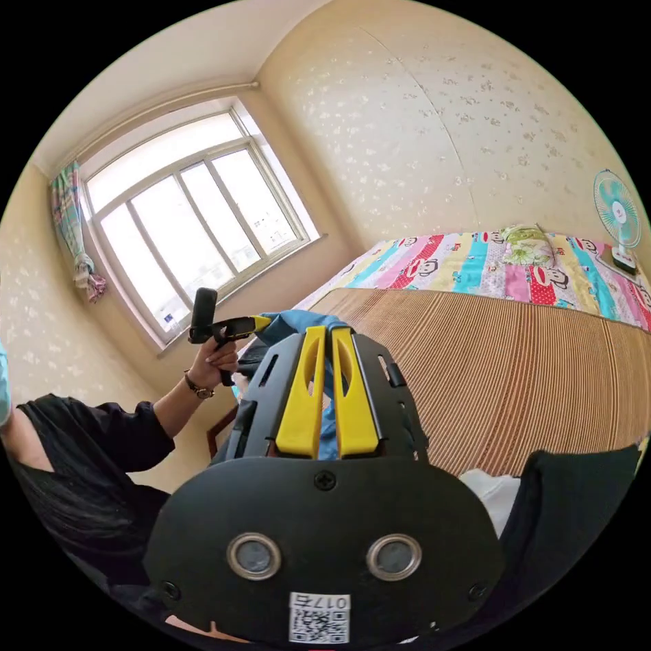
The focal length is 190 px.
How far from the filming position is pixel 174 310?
123.0 centimetres

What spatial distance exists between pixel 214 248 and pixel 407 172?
1567 millimetres

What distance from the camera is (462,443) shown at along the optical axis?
0.271 metres

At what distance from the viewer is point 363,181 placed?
1.275 meters

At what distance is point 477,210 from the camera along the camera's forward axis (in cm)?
83.1

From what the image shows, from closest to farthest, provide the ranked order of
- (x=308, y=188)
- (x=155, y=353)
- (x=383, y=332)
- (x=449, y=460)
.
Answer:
(x=449, y=460) → (x=383, y=332) → (x=155, y=353) → (x=308, y=188)

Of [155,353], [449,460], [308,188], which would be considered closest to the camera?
[449,460]

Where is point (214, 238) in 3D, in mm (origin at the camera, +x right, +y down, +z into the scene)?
(-909, -722, 1339)

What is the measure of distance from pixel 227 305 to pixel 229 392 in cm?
78.6

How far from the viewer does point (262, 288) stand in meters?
1.481

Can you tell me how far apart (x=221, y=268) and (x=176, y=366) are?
87.0 cm

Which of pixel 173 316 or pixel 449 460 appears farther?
pixel 173 316

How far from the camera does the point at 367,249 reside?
1.706 metres

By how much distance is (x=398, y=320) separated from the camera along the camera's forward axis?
652mm

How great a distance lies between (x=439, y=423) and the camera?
0.328 metres

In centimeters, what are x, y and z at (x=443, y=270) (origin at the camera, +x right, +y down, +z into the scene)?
(53.2, -25.4, 75.7)

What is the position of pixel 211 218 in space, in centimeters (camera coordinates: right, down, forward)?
(-96.4, -91.2, 131.8)

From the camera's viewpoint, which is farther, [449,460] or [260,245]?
[260,245]

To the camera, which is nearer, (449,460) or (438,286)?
(449,460)

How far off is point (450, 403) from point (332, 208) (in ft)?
6.183

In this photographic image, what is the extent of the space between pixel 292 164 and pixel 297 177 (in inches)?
6.09

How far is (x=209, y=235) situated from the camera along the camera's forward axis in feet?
4.317

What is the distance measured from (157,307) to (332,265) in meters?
1.568
